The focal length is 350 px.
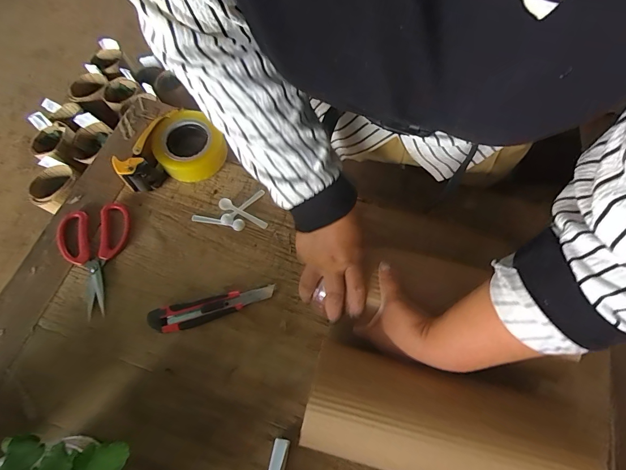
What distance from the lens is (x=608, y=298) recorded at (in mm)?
238

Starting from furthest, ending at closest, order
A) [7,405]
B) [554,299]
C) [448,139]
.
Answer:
[7,405]
[448,139]
[554,299]

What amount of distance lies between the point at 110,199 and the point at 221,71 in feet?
1.433

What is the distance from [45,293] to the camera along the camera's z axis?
0.539 meters

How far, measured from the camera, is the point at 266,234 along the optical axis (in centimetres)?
58.8

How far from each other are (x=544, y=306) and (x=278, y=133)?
0.900 ft

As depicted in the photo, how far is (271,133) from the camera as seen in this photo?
337 mm

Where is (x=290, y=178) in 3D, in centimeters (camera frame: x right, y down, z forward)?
(-2.4, -6.1, 37.0)

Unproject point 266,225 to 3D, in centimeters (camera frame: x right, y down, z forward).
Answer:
(-7.9, -1.6, 59.6)

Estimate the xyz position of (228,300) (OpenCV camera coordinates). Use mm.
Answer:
(-130, 101, 532)

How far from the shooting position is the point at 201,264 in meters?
0.562

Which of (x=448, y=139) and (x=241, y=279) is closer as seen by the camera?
(x=448, y=139)

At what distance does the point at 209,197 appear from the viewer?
616 millimetres

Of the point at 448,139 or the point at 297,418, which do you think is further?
the point at 297,418

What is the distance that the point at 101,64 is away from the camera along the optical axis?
1.187 m

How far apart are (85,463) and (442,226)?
1.845 feet

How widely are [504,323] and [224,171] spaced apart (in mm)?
512

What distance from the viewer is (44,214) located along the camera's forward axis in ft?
4.484

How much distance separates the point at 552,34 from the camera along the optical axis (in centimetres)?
15.7

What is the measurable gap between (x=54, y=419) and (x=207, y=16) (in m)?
0.532

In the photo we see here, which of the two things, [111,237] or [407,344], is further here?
[111,237]

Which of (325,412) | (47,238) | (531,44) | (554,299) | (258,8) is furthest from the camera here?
(47,238)

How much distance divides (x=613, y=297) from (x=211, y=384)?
1.524ft
